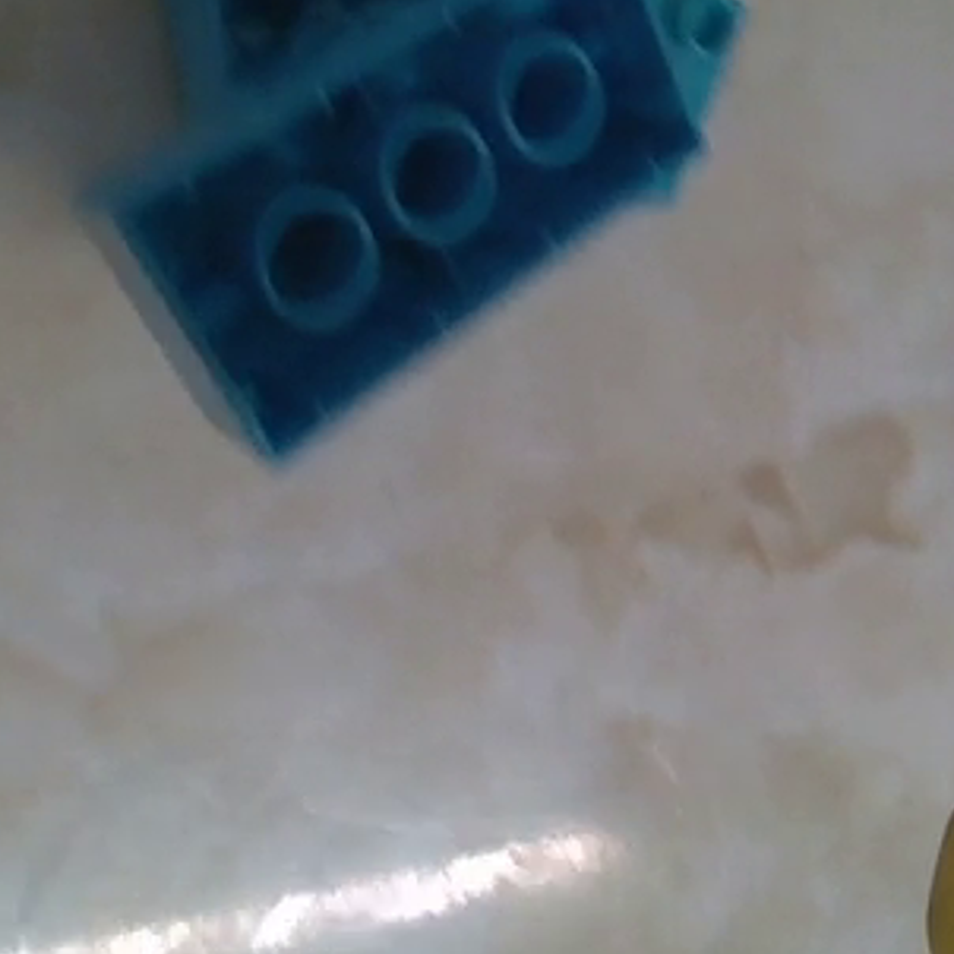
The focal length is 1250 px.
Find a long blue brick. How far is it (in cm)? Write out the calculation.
Position in the image: (368, 203)
Edge pixels: (347, 43), (511, 287)
Apparent span = √((511 − 347)² + (287 − 43)²) = 294 px
True span ≈ 3.1 cm
Distance = focal length × true span ÷ apparent span = 1250 × 3.1 ÷ 294 = 13.2 cm
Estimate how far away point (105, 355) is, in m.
0.164
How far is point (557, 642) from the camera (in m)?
0.198
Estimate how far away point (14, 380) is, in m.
0.159
